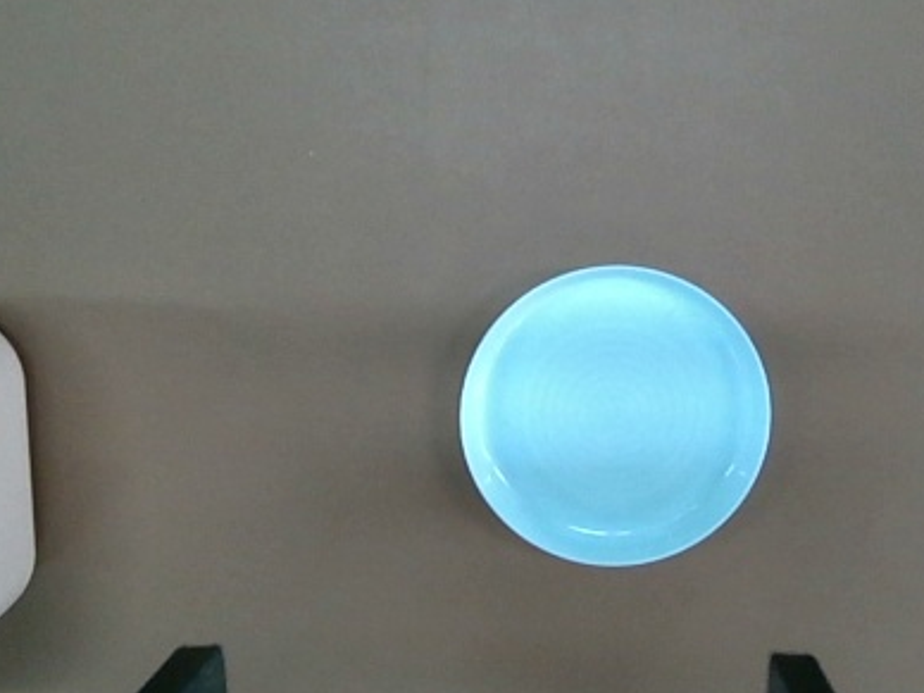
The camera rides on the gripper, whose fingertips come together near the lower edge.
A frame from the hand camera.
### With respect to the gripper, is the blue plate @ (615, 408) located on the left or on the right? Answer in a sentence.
The blue plate is positioned to the gripper's right.

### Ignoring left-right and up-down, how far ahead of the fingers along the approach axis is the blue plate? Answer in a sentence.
The approach depth from the fingertips to the blue plate is about 39.9 cm.

